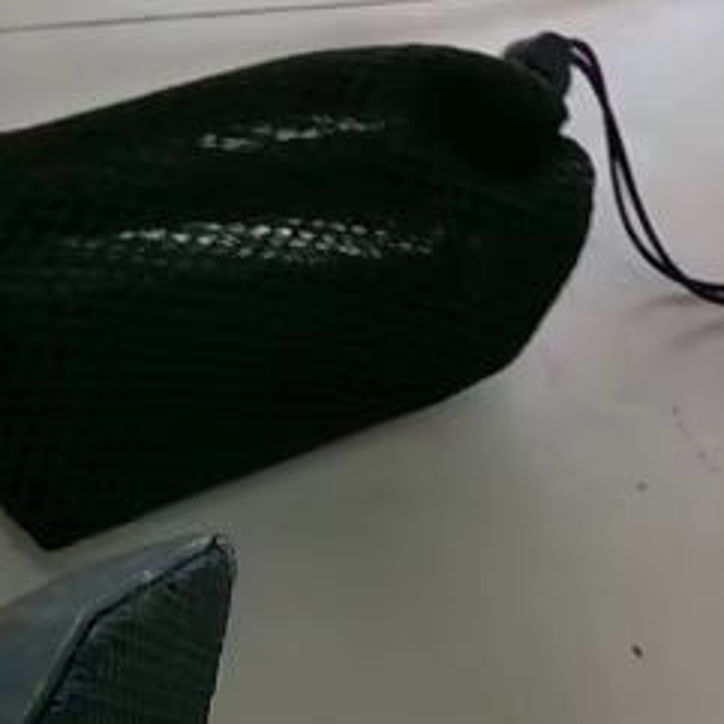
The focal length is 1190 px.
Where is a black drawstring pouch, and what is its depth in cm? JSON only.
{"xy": [199, 280], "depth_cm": 19.6}
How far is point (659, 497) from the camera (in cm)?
23.7
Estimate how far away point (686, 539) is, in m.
0.231
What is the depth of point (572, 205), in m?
0.228
